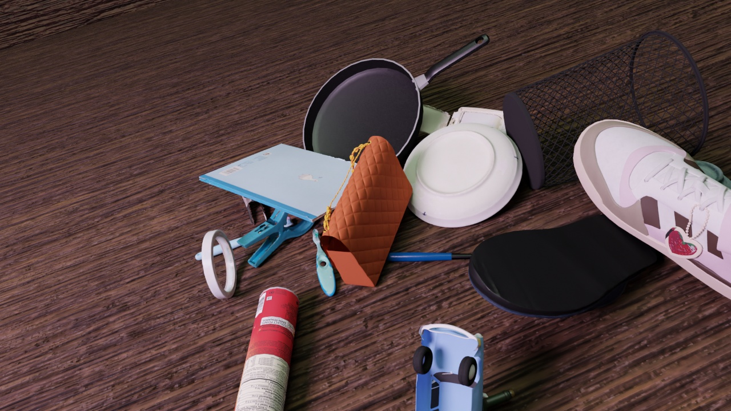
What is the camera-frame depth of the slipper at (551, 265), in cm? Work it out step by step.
Opposite edges: (473, 288), (656, 251)
Actual span across the view ≈ 20.8 cm
Span in the image = sqrt((656 - 473)^2 + (288 - 251)^2) = 187 px
Focal length ≈ 520 px
Depth = focal length * actual span / span in the image = 520 * 20.8 / 187 = 57.8 cm
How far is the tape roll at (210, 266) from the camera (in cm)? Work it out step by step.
Opposite edges: (212, 230), (225, 298)
Actual span across the view ≈ 9.4 cm
Span in the image = sqrt((225 - 212)^2 + (298 - 230)^2) = 69 px
Depth = focal length * actual span / span in the image = 520 * 9.4 / 69 = 70.8 cm
